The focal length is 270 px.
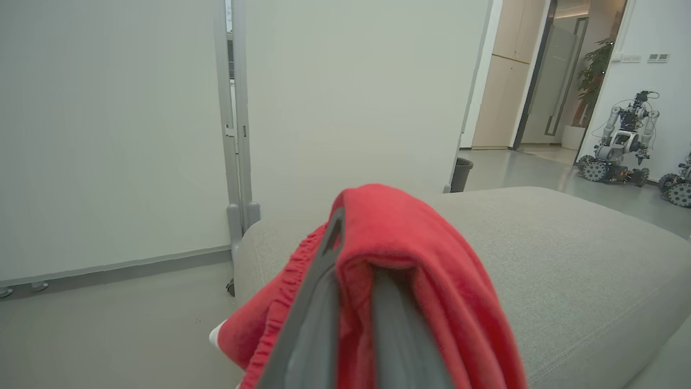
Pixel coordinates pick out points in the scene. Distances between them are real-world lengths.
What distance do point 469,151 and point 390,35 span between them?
121.16 inches

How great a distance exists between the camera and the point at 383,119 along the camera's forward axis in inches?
41.00

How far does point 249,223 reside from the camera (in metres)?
0.937

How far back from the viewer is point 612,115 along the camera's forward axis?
104.31 inches

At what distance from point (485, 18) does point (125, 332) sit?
161.8 centimetres

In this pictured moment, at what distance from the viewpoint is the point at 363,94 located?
3.179ft

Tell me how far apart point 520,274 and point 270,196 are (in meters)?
0.773

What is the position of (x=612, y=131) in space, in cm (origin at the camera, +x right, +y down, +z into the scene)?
(279.3, -64.8, 262.9)

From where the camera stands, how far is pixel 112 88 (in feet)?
2.163

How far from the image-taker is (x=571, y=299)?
393mm

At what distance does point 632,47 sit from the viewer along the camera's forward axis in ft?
8.411

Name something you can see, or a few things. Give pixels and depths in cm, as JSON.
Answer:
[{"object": "potted plant", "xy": [593, 73], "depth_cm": 369.3}]

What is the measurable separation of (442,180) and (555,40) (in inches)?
149.25

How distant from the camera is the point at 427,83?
42.27 inches

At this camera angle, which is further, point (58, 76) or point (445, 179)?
point (445, 179)

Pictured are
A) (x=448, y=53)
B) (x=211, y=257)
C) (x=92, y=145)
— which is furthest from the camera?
(x=448, y=53)

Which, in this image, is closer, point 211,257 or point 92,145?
point 92,145

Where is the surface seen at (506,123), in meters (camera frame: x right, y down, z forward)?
(2.312, -0.991, 3.742)
